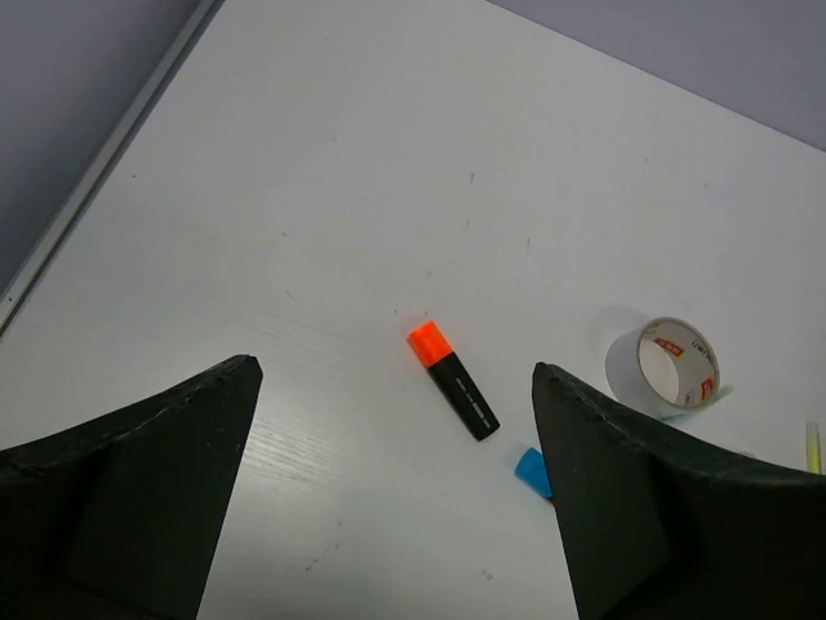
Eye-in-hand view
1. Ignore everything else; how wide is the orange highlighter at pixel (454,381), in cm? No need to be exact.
3 centimetres
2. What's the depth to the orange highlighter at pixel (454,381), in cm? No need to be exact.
41 centimetres
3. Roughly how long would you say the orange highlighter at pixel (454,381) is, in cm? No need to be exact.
10 centimetres
